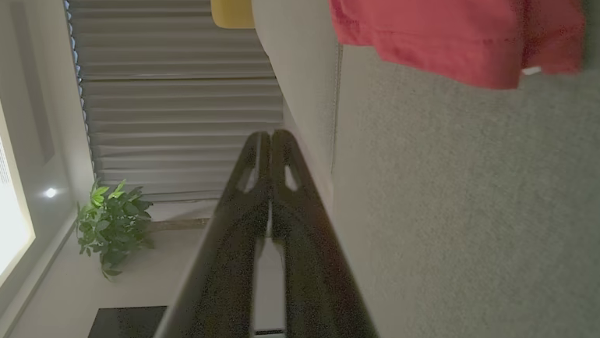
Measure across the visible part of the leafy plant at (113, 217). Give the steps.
True span ≈ 75.2 cm
Edges: (109, 188), (121, 271)
Span in pixels = √((121 - 109)² + (271 - 188)²) = 84 px
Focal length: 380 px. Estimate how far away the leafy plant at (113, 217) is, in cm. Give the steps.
Depth = focal length × true span / span in pixels = 380 × 75.2 / 84 = 340.2 cm
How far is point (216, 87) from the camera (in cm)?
389.7
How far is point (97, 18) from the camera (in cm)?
356.0
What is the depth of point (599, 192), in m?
0.120
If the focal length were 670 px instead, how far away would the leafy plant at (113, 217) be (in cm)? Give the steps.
Depth = focal length × true span / span in pixels = 670 × 75.2 / 84 = 599.8 cm
